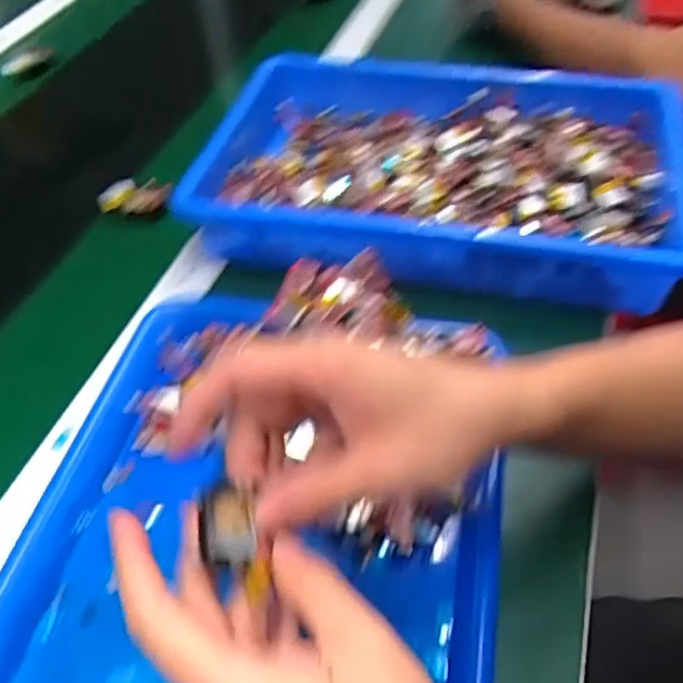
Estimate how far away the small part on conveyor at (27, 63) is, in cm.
79.3
